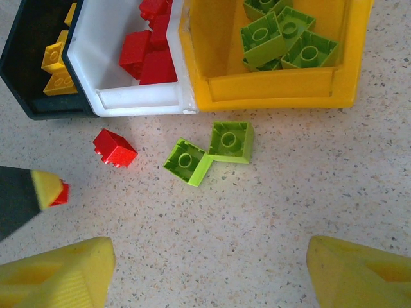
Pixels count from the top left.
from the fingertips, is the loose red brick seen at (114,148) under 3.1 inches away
No
